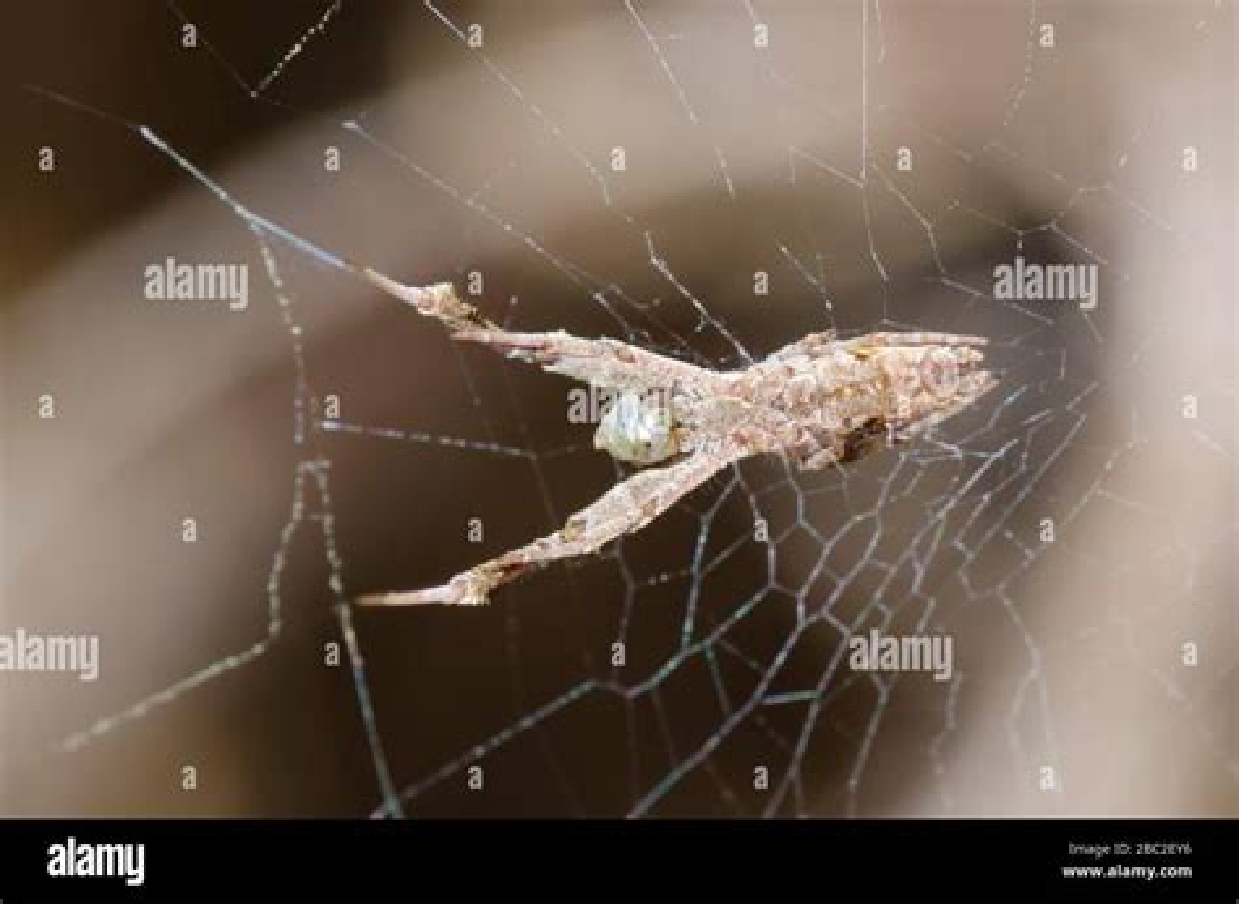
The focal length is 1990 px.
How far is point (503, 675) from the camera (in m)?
0.041
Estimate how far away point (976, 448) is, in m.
0.039
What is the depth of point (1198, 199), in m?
0.039
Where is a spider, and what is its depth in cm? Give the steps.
Location: (709, 419)
Opposite edges: (359, 602), (986, 372)
Apparent span = sqrt((986 - 359)^2 + (602 - 372)^2) = 668 px
Actual span ≈ 1.3 cm
Depth = focal length * actual span / apparent span = 1990 * 1.3 / 668 = 3.9 cm
